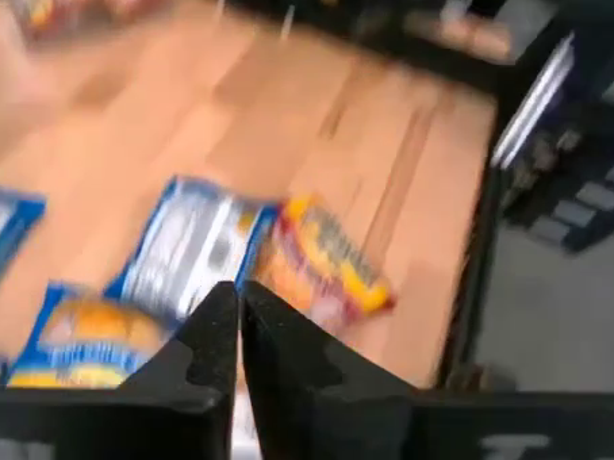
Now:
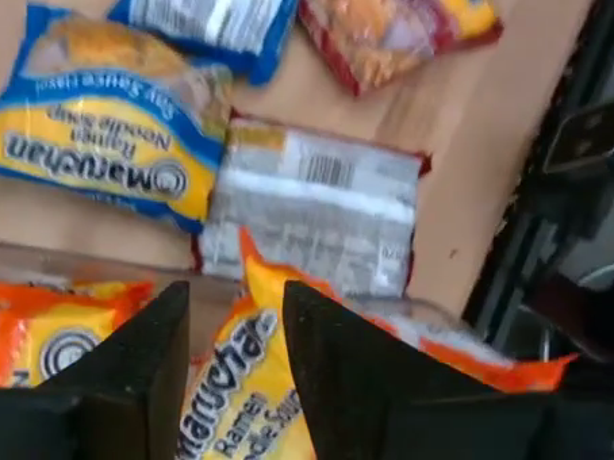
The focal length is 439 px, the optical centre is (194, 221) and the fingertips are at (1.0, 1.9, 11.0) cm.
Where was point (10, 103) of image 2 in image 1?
[27, 367]
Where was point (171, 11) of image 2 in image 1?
[152, 293]
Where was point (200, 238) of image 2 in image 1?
out of view
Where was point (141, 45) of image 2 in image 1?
[129, 322]
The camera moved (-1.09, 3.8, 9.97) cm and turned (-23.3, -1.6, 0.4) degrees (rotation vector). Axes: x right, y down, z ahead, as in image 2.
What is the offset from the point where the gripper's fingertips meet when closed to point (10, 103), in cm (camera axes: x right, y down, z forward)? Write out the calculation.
Match in image 1: (27, 367)
Lens distortion: small
With the camera's turn undone = (27, 367) rotated by (23.3, 1.6, -0.4) degrees = (49, 184)
Shift in y = 184 − 103 = 81 px
Pixels from centre = 184 − 221 = -37 px
Depth = (focal length × move down − pixels from centre × move ahead) ÷ shift = (439 × 3.8 − (-37) × 9.97) ÷ 81 = (1668.2 − (-368.89)) ÷ 81 = 2037.09 ÷ 81 = 25.1 cm
Right of the camera = (x − centre x) × depth ÷ focal length = (10 − 194) × 25.1 ÷ 439 = -10.5 cm
Down from the camera = (y − centre y) × depth ÷ focal length = (103 − 221) × 25.1 ÷ 439 = -6.7 cm
Offset = (right, down, depth) − fingertips = (-10.5, -6.7, 25.1) − (1.0, 1.9, 11.0) = (-11.5, -8.6, 14.1) cm
Between the fingers? no
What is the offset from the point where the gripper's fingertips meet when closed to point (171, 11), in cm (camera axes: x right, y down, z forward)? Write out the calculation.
Match in image 1: (152, 293)
Lens distortion: small
With the camera's turn undone = (152, 293) rotated by (23.3, 1.6, -0.4) degrees = (164, 112)
Shift in y = 112 − 11 = 101 px
Pixels from centre = 112 − 221 = -109 px
Depth = (focal length × move down − pixels from centre × move ahead) ÷ shift = (439 × 3.8 − (-109) × 9.97) ÷ 101 = (1668.2 − (-1086.73)) ÷ 101 = 2754.93 ÷ 101 = 27.3 cm
Right of the camera = (x − centre x) × depth ÷ focal length = (171 − 194) × 27.3 ÷ 439 = -1.4 cm
Down from the camera = (y − centre y) × depth ÷ focal length = (11 − 221) × 27.3 ÷ 439 = -13.1 cm
Offset = (right, down, depth) − fingertips = (-1.4, -13.1, 27.3) − (1.0, 1.9, 11.0) = (-2.4, -15.0, 16.3) cm
Between the fingers? no
